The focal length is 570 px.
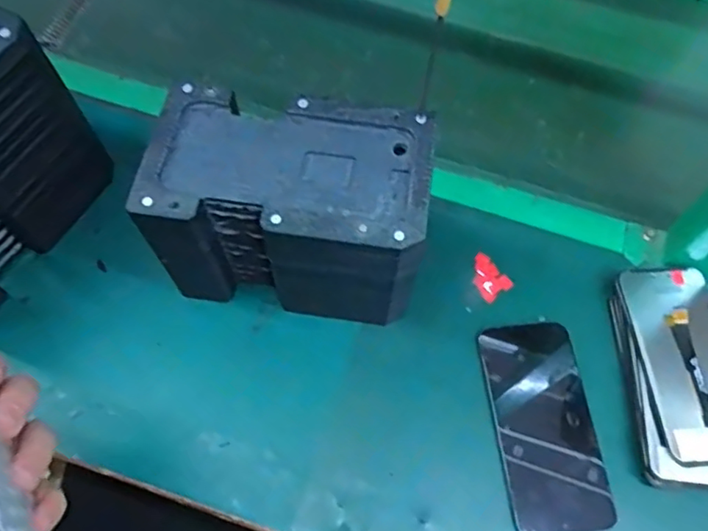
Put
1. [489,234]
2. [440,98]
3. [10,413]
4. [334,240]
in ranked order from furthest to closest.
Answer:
[440,98]
[489,234]
[334,240]
[10,413]

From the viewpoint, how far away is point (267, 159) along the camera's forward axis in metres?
0.389

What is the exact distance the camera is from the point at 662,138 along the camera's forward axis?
60.4cm

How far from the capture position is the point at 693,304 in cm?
48.8

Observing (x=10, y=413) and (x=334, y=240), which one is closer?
(x=10, y=413)

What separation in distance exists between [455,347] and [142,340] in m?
0.259

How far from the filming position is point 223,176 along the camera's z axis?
0.383 m

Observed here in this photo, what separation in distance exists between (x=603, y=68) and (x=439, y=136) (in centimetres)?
26.7

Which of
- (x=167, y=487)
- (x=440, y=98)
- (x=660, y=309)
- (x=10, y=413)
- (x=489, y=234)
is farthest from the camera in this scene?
(x=440, y=98)

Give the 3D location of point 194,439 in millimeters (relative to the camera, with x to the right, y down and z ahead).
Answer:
(-121, 132, 439)

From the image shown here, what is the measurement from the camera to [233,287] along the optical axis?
0.495 m

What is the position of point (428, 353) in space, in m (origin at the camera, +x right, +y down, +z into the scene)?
(0.061, 0.072, 0.468)

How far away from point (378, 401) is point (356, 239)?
6.31 inches

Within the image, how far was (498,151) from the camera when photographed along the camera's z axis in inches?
22.89

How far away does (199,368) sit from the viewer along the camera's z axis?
46.7 cm

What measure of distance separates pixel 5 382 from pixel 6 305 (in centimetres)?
21.8

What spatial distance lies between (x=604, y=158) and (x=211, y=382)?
1.453 ft

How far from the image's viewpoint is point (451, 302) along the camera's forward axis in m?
0.489

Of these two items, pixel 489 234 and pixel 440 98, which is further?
pixel 440 98

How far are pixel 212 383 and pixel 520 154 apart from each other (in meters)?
0.372

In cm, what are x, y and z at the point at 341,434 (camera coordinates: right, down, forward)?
(-1.0, 13.2, 44.9)

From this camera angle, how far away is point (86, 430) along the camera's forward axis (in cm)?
44.5

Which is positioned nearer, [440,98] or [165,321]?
[165,321]
